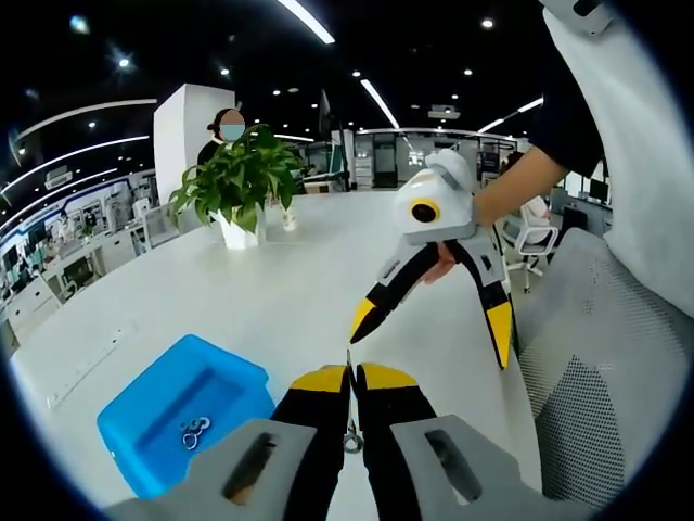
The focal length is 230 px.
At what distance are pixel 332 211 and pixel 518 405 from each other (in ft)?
3.27

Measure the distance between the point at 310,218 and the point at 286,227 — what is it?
6.75 inches

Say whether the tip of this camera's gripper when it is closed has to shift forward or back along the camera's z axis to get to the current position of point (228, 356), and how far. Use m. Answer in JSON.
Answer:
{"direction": "forward", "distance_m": 0.060}

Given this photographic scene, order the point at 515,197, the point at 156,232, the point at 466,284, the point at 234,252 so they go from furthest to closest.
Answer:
the point at 156,232 > the point at 234,252 > the point at 466,284 > the point at 515,197

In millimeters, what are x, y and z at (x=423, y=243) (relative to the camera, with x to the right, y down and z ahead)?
(77, -20, 236)

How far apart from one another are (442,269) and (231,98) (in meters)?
3.94

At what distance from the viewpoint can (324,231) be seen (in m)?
0.71

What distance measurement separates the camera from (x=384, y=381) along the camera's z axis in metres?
0.09

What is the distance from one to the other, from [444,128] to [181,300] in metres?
6.28

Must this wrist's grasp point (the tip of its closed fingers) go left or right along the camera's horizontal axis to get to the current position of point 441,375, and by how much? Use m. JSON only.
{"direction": "right", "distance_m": 0.091}

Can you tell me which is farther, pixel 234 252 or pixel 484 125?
pixel 484 125

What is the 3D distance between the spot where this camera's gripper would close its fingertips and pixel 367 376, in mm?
22

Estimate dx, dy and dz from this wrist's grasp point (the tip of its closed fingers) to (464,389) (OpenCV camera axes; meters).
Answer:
(0.109, 0.067, 0.066)

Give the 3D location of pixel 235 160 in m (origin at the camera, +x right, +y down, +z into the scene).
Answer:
(-0.289, -0.256, 0.480)

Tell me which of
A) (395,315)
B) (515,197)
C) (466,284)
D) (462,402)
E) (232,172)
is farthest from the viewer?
(232,172)

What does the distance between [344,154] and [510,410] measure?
6.337ft

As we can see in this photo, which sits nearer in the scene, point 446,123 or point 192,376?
point 192,376

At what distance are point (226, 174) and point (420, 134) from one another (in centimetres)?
582.9

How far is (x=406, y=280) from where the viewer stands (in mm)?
244

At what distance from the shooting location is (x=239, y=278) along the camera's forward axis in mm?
443

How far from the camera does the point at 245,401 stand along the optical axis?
0.453 feet

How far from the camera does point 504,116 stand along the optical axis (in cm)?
379.3

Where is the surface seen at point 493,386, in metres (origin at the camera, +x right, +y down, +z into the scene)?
(0.145, 0.127, 0.174)

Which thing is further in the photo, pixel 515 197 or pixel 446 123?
pixel 446 123

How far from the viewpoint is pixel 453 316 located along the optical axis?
0.957ft

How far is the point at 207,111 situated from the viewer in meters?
2.20

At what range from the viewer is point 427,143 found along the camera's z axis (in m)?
5.07
